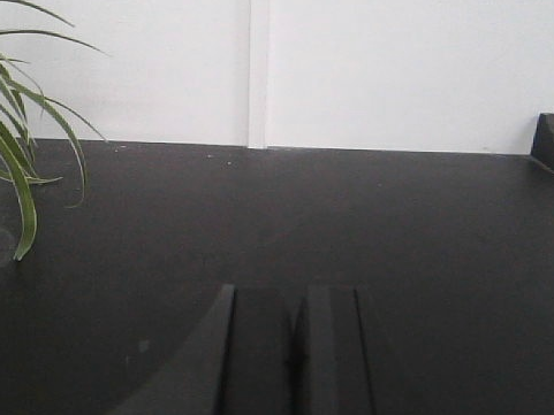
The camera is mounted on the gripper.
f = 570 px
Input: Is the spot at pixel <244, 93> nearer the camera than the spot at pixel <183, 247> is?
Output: No
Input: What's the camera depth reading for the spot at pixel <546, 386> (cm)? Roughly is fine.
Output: About 38 centimeters
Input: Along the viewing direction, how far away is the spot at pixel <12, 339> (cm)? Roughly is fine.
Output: About 41 centimeters
